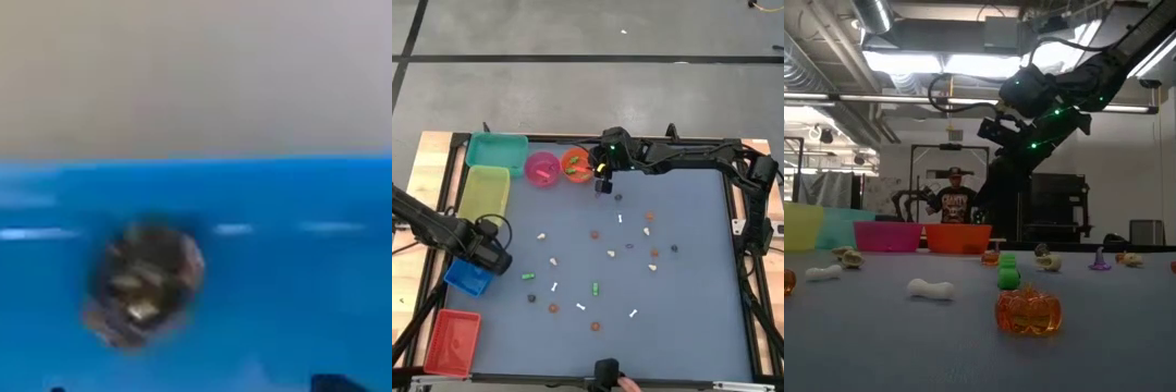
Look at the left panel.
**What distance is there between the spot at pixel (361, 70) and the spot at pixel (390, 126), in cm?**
Just about 1.0 cm.

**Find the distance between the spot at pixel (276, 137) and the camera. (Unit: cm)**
Depth: 12.5 cm.

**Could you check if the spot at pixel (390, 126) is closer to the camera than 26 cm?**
Yes

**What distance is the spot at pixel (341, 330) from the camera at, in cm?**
Close to 12.5 cm.

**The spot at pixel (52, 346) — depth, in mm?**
Depth: 122 mm.

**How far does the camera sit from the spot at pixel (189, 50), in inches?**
4.8 in or so.

